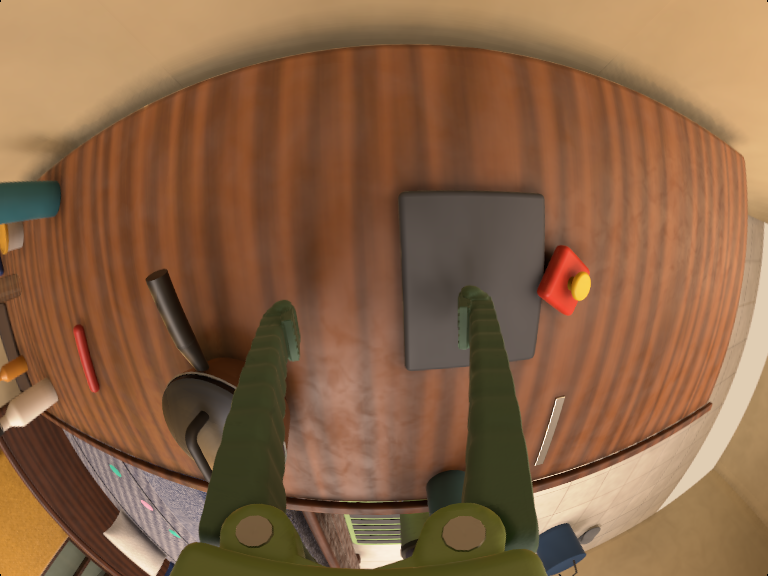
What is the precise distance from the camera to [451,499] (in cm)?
27.9

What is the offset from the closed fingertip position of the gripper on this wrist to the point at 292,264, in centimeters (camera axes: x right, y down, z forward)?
(-8.2, -4.6, 3.3)

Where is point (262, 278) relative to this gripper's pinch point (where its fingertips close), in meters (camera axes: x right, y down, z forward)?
(-0.115, -0.033, 0.036)

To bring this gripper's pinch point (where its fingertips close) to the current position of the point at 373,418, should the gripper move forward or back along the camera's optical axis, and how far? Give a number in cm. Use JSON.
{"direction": "forward", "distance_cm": 7.5}

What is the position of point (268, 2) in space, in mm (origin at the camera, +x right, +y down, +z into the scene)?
(-104, -257, 153)

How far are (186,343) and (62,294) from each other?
395 mm

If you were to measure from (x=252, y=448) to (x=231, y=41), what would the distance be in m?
0.36

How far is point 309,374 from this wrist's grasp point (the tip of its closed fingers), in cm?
11.9

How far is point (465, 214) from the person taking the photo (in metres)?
0.24

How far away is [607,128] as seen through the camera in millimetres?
224

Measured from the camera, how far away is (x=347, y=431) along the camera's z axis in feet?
1.03

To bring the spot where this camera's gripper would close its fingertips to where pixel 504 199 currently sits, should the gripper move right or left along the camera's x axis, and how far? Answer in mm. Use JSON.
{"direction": "right", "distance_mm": 112}

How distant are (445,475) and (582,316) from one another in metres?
0.26

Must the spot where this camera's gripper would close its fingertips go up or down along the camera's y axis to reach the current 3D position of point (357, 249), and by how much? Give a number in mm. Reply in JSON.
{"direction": "up", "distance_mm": 59}

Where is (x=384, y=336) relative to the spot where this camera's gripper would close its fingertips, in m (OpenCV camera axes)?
(0.006, 0.024, 0.050)

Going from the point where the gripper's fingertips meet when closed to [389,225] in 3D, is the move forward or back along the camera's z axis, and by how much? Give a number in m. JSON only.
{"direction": "forward", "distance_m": 0.024}

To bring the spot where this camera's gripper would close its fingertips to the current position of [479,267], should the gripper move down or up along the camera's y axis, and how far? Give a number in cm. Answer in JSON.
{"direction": "up", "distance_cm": 4.2}

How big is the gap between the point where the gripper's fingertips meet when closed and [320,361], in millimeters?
99

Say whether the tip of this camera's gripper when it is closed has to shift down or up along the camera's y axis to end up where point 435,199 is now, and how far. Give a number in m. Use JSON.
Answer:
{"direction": "up", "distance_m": 0.098}

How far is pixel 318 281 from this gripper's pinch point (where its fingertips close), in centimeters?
7.4
